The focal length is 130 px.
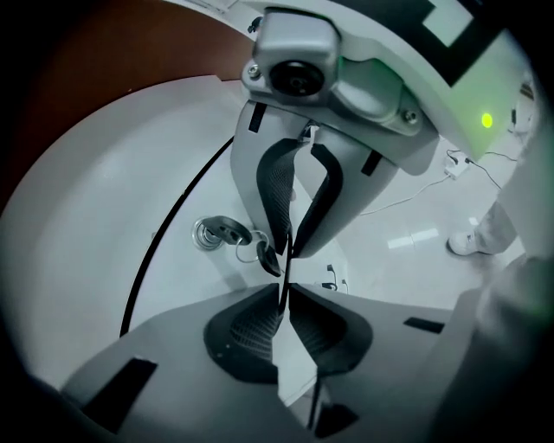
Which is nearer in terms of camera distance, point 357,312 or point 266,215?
point 357,312

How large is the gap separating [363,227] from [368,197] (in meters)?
0.66

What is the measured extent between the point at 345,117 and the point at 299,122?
2.9 cm

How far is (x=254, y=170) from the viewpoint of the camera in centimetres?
10.0

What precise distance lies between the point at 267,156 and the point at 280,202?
4.1 cm

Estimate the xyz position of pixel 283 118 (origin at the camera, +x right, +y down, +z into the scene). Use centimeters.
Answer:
(0.3, -6.8, 7.3)

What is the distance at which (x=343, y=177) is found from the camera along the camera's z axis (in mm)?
86

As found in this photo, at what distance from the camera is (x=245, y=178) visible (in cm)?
10.5

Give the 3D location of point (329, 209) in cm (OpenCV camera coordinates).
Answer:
(4.0, -1.0, 10.1)

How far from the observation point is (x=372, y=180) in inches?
3.09

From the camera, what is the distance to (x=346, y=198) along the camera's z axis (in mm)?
93

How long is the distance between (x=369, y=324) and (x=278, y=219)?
0.325 feet

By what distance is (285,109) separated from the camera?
69 mm

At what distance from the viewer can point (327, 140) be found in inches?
2.96

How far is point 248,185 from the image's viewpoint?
107mm

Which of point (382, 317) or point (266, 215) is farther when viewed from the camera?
point (266, 215)

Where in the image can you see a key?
(215, 232)

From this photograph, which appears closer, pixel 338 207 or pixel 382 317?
pixel 382 317
